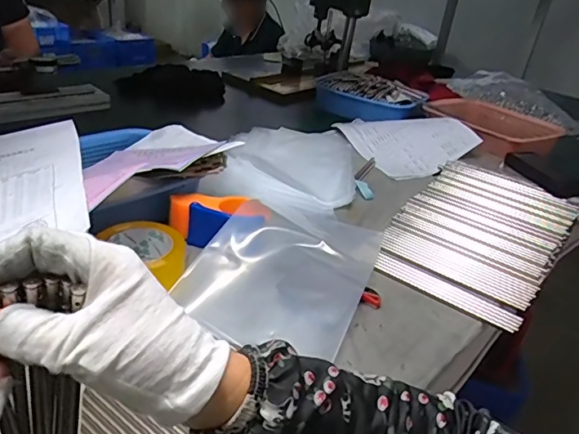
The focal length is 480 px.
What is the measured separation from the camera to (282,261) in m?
0.609

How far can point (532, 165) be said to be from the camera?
0.927m

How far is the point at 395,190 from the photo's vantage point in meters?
0.917

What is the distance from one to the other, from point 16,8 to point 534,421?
1.912m

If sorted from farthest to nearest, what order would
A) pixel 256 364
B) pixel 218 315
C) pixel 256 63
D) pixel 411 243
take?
1. pixel 256 63
2. pixel 411 243
3. pixel 218 315
4. pixel 256 364

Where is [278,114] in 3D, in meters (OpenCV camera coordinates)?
(-0.031, -0.276, 1.307)

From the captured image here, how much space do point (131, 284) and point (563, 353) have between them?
1.695m

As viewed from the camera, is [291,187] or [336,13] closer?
[291,187]

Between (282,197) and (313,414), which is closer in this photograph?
(313,414)

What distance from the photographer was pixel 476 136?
97.3cm

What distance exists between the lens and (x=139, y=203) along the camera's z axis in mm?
624

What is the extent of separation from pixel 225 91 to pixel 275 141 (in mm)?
391

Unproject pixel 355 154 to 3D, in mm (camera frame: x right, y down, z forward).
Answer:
(139, -132, 1016)

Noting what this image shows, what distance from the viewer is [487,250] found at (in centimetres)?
72.5

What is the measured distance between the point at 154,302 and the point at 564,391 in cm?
168.6

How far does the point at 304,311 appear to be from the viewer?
1.813ft

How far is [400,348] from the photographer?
53.9cm

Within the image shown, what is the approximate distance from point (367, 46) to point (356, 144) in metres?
0.788

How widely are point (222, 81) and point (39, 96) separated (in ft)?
1.549

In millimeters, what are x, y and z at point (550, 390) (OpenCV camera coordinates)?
(831, 552, 1533)

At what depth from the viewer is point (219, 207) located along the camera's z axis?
2.165ft

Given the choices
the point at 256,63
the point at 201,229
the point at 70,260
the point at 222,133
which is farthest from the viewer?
the point at 256,63

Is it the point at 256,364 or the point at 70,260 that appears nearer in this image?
the point at 70,260
